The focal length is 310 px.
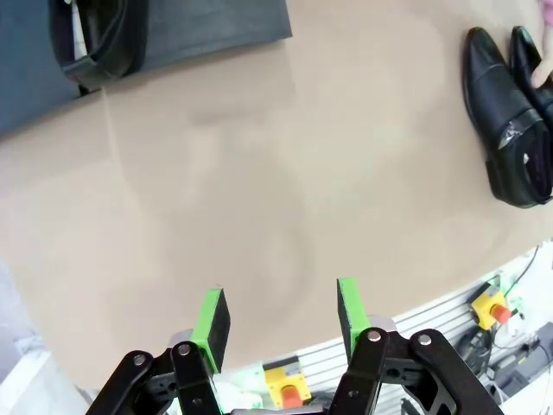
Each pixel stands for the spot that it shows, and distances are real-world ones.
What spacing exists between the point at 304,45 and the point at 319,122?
97mm

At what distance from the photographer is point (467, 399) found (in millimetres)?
66

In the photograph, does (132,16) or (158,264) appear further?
(158,264)

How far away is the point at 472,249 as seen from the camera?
1.418 feet

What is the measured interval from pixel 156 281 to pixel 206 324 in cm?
29.0

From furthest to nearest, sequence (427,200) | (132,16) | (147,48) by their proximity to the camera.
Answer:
(427,200), (147,48), (132,16)

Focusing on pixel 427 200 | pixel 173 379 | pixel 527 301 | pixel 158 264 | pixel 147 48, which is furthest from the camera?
pixel 527 301

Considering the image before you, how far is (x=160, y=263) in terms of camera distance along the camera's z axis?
369 millimetres

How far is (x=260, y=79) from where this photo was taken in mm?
341

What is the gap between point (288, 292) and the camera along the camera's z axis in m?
0.40

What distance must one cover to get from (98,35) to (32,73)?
0.11 metres

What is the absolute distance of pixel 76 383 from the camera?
0.39 meters

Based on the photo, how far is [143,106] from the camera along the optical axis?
328mm

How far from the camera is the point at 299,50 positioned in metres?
0.34

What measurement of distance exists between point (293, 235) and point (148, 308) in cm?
21.5

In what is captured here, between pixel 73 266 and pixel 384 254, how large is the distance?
0.42 m

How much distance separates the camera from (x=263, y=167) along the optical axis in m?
0.36

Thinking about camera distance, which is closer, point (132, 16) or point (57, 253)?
point (132, 16)

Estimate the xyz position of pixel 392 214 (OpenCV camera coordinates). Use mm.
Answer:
(152, 3, 399)

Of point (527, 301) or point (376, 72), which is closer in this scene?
point (376, 72)

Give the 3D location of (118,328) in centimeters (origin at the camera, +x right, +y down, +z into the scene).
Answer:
(-22.2, 16.2, 38.0)

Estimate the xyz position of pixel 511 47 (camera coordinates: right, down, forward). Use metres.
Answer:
(0.385, -0.272, 0.359)

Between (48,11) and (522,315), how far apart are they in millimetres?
1001
